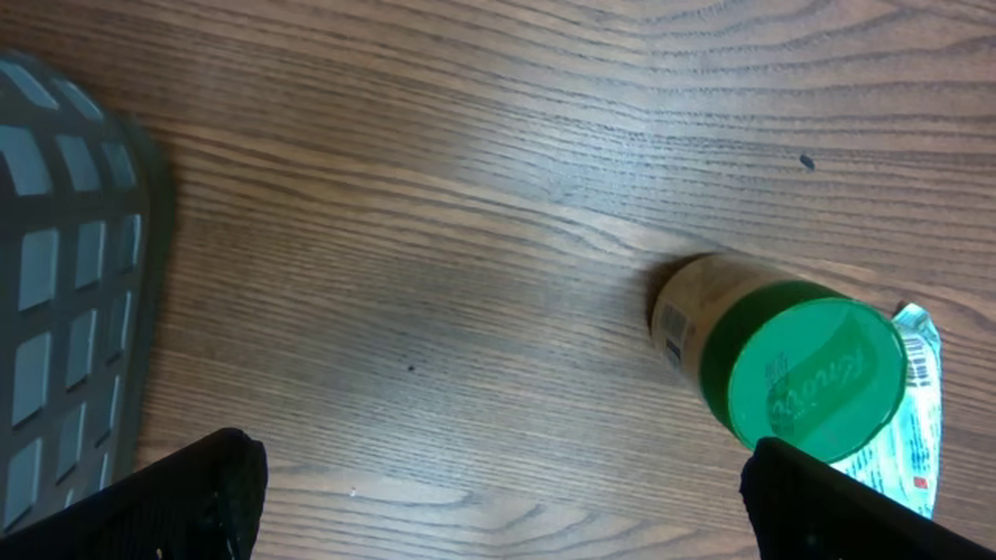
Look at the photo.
Is the green-lid jar skinnier than 41 millimetres? Write 1 for yes and 0 for no.
0
What is the depth of the grey basket at <81, 161> relative to the teal packet, as seen from the camera: farther or closer?
Closer
Compared with the teal packet, which side is the grey basket at <81, 161> on in the image, left or right?
Left
Which direction, right or left, gets the green-lid jar over to the grey basket at <81, 161>?
Left
Is the grey basket at <81, 161> down or up from the teal packet, going by the image?
Up
With respect to the picture, does the green-lid jar head down or up to reach the teal packet?
Down
